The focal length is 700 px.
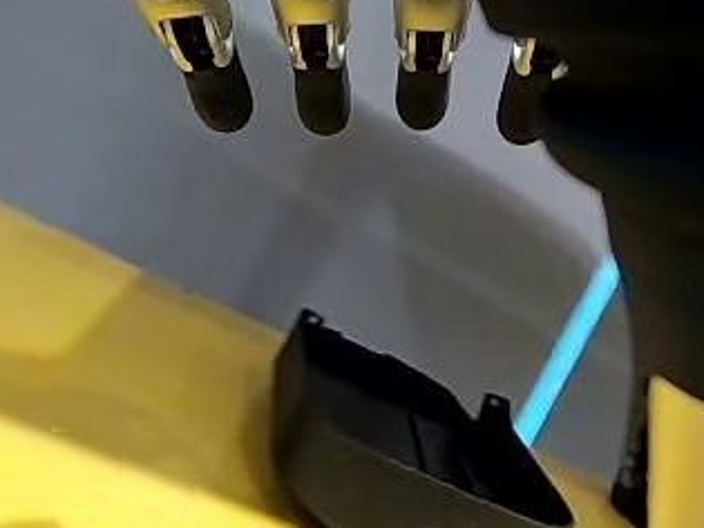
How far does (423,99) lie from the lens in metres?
0.199

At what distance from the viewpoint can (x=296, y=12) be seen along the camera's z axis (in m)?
0.179

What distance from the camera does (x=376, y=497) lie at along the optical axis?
24.5cm

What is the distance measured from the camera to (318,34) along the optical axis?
0.185 m

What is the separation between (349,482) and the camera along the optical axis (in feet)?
0.807

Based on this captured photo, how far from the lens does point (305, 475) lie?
251 millimetres

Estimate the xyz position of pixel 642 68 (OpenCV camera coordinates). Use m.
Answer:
(0.023, -0.015, 0.056)

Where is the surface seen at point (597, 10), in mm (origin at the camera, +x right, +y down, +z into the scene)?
(19, -20, 56)

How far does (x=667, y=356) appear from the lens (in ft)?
0.219

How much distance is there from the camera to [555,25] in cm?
6.0

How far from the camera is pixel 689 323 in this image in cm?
6.3
